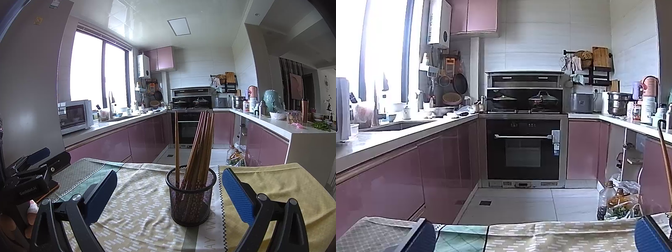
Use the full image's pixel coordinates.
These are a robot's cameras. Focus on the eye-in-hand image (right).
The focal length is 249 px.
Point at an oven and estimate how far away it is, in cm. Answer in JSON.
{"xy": [525, 150], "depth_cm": 255.7}
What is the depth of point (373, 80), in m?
1.338
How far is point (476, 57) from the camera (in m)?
2.806
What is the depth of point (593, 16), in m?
2.787
